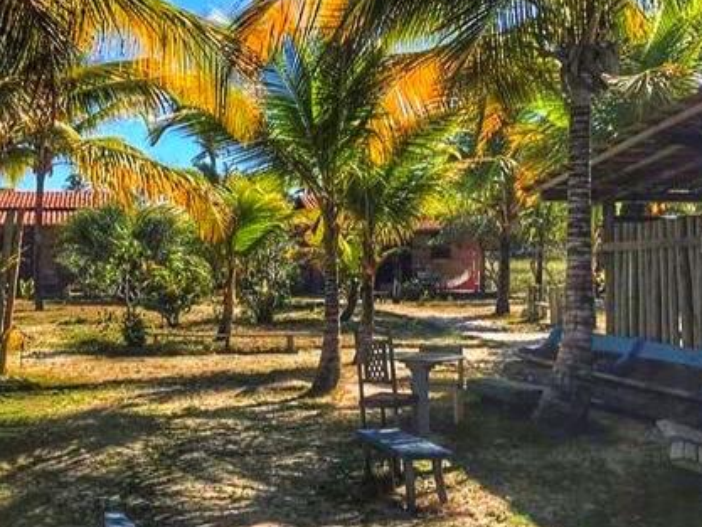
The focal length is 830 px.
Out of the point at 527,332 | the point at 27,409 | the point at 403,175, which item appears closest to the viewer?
the point at 27,409

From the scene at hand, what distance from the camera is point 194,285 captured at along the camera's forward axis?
774 inches

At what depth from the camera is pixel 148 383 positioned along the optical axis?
12.8 metres

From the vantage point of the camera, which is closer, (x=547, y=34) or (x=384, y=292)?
(x=547, y=34)

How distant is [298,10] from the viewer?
375 inches

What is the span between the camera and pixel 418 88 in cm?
1141

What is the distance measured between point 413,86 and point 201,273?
982 centimetres

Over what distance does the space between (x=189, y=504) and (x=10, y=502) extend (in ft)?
4.76

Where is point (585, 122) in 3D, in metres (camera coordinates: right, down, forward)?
(2.37, -1.45, 8.66)

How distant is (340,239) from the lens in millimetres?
18196

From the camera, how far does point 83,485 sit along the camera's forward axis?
708 cm

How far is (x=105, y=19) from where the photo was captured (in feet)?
23.6

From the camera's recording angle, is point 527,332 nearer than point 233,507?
No

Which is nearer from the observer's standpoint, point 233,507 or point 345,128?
point 233,507

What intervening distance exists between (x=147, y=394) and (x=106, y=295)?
50.4 feet

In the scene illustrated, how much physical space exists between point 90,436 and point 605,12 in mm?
6857

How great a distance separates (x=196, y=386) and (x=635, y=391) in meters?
6.19

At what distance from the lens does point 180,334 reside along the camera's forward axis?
1925 centimetres

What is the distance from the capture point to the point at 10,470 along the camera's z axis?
25.0ft

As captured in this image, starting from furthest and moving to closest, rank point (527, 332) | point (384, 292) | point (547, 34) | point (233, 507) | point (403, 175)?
point (384, 292) → point (527, 332) → point (403, 175) → point (547, 34) → point (233, 507)

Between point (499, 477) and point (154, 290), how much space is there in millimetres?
13201

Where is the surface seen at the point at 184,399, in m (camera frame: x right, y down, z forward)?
(-2.26, 1.84, 11.28)

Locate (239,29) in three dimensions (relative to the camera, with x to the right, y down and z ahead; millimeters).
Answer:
(-1313, -2766, 9628)
